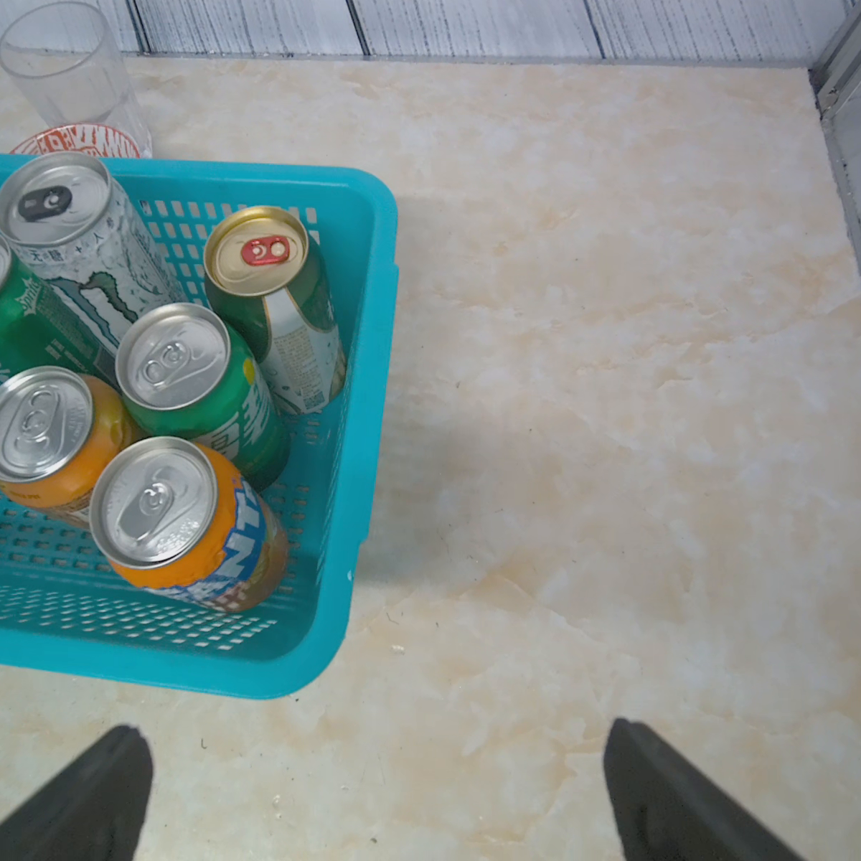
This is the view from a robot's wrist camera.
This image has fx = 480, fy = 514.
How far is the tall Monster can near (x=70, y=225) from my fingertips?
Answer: 22.9 centimetres.
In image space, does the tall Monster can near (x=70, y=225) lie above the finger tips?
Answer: Yes.
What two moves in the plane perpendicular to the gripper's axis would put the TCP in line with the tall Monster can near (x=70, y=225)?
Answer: Left 13.7 centimetres, up 7.7 centimetres.
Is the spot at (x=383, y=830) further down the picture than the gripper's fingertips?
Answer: Yes.
